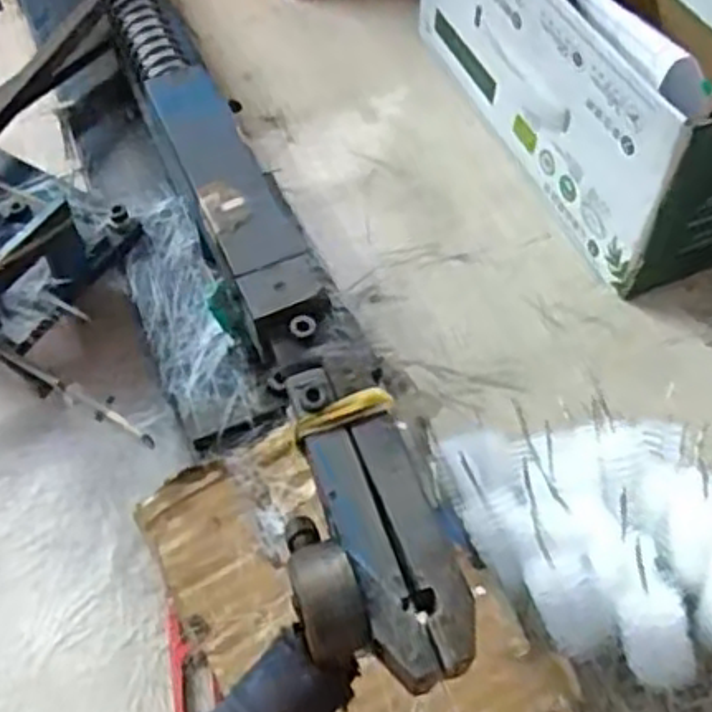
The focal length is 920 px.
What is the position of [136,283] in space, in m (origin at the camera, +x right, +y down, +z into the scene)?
(-0.120, -0.040, 0.498)

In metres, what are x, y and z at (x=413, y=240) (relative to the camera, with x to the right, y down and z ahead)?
(0.036, -0.074, 0.581)

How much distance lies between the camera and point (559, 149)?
1.819 feet

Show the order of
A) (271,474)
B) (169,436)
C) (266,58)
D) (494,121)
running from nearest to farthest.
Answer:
(271,474)
(169,436)
(494,121)
(266,58)

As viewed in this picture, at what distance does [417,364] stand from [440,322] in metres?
0.03

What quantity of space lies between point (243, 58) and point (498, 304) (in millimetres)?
293

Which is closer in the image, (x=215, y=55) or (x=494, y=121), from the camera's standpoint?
(x=494, y=121)

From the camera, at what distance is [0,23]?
70.6 centimetres

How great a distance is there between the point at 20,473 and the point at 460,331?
0.26 meters

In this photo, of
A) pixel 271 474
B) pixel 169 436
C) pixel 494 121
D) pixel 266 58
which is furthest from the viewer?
pixel 266 58

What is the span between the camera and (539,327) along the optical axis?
0.55m

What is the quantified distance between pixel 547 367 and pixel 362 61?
28.3 cm

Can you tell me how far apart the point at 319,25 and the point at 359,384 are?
454 mm

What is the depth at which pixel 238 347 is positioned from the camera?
1.541 feet

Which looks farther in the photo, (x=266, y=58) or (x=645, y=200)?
(x=266, y=58)

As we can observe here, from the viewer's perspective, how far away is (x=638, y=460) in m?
0.43

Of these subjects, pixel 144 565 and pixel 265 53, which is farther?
pixel 265 53

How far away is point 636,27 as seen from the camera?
1.606 feet

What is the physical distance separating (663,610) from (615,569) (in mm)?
21

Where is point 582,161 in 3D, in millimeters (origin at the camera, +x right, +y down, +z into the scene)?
(131, -114, 537)

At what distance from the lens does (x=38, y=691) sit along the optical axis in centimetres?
44.3

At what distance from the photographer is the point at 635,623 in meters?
0.39

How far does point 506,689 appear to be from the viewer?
39.6 centimetres
